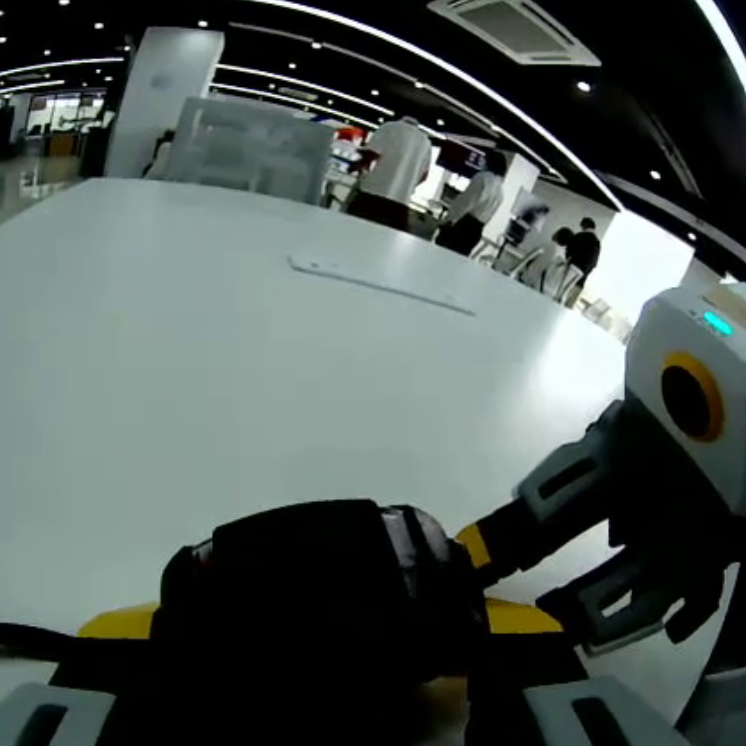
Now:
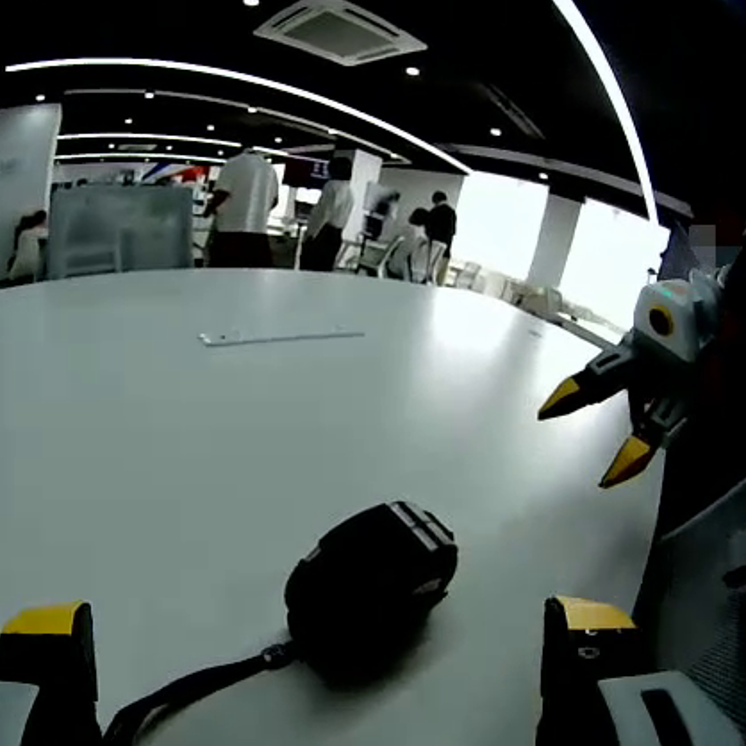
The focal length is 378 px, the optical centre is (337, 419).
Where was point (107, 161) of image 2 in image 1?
[266, 101]
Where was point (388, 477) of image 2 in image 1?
[440, 477]
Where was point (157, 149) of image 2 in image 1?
[318, 100]
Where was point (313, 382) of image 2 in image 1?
[395, 340]
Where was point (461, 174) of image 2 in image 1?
[613, 208]
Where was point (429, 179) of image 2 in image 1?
[581, 204]
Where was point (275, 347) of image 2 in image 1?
[369, 293]
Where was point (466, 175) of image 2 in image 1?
[617, 211]
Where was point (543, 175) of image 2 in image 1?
[692, 236]
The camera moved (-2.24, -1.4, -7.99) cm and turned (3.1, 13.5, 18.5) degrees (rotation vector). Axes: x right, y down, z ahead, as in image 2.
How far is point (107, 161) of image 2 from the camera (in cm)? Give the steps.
Match in image 1: (266, 101)
Lens distortion: too large to triangulate
Estimated depth ≈ 462.4 cm
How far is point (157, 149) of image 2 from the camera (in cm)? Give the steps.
Match in image 1: (318, 100)
Lens distortion: too large to triangulate
Estimated depth ≈ 490.4 cm
